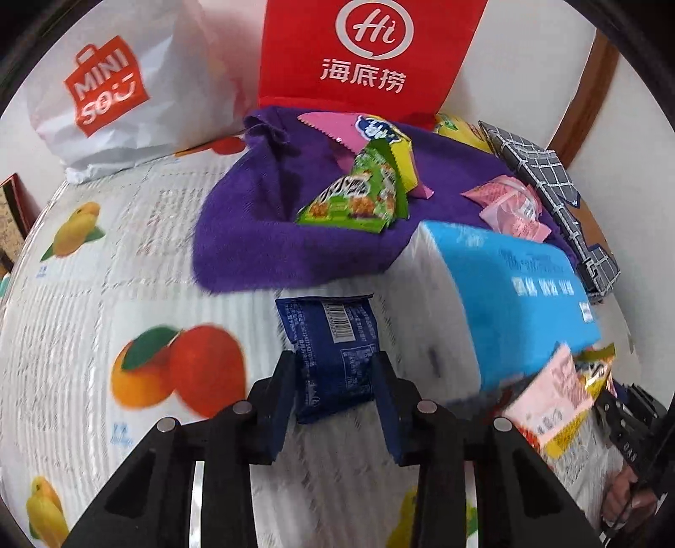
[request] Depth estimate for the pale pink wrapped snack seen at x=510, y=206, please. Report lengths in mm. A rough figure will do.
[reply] The camera is 206 millimetres from the pale pink wrapped snack seen at x=510, y=206.
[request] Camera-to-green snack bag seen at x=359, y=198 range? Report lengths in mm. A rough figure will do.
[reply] 139 millimetres from the camera.
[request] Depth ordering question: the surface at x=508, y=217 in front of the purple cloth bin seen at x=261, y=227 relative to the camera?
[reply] Nope.
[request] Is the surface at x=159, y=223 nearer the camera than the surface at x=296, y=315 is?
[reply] Nope.
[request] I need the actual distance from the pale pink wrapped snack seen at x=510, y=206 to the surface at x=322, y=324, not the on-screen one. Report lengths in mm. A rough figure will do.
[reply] It's about 226 millimetres.
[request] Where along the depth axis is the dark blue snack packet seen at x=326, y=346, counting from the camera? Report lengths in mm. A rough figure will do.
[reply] It's roughly 115 millimetres from the lens.
